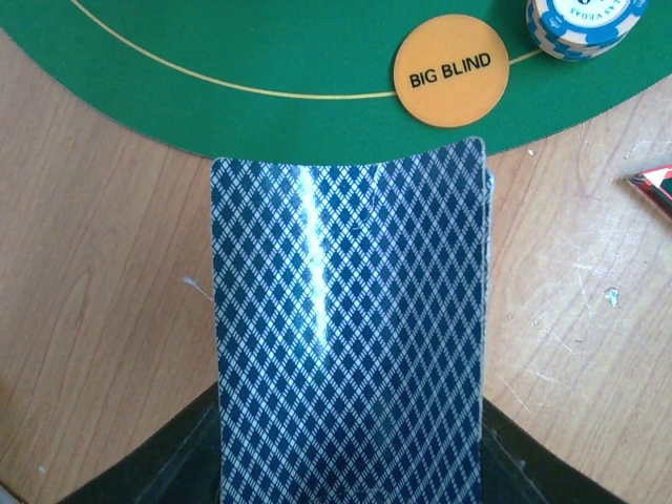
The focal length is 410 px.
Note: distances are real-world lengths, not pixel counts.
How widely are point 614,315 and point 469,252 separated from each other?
0.482 feet

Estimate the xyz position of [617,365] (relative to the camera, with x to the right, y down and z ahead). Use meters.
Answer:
(0.123, 0.048, 0.175)

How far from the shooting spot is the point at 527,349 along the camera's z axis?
18.0 centimetres

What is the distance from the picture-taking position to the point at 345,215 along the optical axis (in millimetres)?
78

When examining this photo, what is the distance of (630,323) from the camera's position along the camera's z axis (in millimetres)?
174

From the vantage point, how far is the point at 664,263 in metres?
0.172

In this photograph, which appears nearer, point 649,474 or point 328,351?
point 328,351

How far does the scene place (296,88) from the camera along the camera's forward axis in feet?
0.622

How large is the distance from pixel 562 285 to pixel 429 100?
99mm

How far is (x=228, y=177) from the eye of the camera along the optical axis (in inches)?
2.91

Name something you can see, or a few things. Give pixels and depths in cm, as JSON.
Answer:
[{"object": "BIG BLIND button", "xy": [452, 70], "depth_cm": 17.7}]

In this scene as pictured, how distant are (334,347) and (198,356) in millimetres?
143

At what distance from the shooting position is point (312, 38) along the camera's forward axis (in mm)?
188

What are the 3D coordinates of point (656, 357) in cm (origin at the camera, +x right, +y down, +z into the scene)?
(13.8, 4.4, 17.3)

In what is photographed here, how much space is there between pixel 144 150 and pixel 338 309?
169 millimetres

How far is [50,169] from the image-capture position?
0.689 ft

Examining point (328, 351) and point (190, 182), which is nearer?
point (328, 351)
